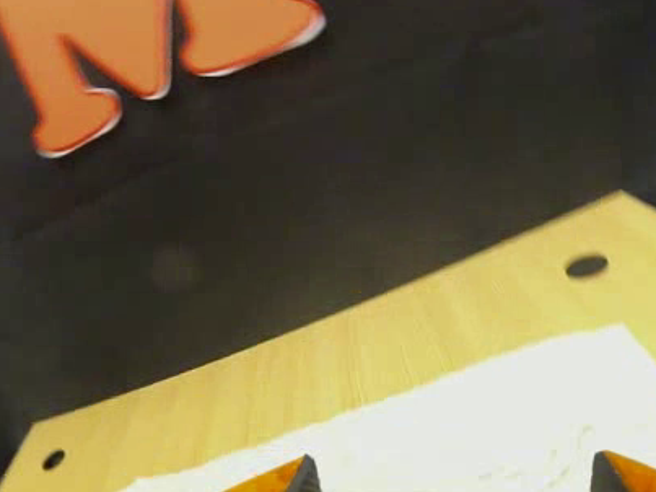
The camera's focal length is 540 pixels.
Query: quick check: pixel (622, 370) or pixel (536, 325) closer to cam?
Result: pixel (622, 370)
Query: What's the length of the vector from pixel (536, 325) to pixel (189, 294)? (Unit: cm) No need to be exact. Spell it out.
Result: forty-two centimetres
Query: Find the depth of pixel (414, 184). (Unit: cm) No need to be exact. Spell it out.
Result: sixty-two centimetres
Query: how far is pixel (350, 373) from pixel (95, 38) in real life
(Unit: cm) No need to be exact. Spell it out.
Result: forty-eight centimetres
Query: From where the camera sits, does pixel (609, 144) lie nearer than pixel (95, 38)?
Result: no
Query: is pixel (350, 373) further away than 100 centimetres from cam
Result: no
